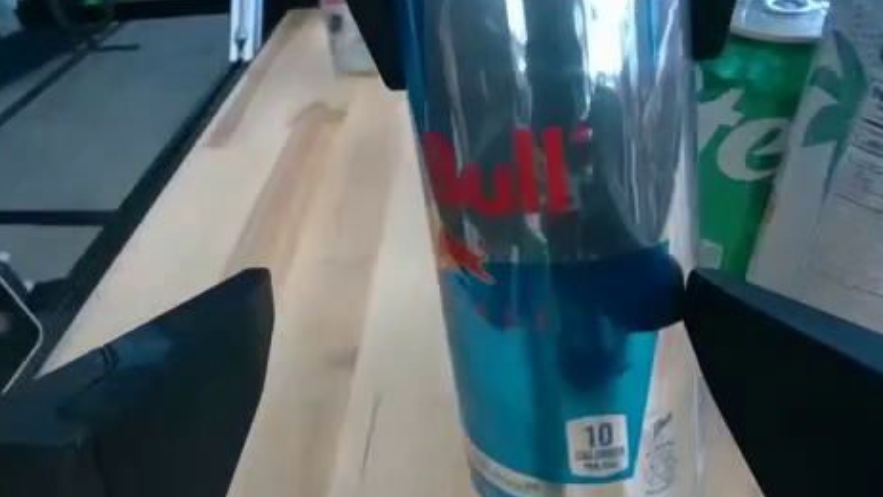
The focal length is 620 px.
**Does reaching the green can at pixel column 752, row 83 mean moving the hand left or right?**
Right, that's it.

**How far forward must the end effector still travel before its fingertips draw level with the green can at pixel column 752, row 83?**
Looks like 10.8 cm.

